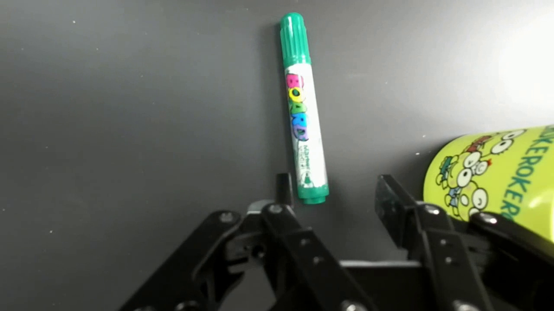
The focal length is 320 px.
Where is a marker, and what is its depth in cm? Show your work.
Pixel: (304, 112)
Endpoints: (288, 110), (317, 107)
Span in pixels = √((317 - 288)² + (110 - 107)²) = 29 px
Actual span ≈ 1.8 cm
Distance = focal length × actual span / span in pixels = 320 × 1.8 / 29 = 19.9 cm
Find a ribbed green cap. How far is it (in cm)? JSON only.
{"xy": [294, 38], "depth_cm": 19.6}
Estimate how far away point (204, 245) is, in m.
0.10
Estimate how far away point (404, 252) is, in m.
0.22
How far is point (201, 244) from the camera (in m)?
0.10
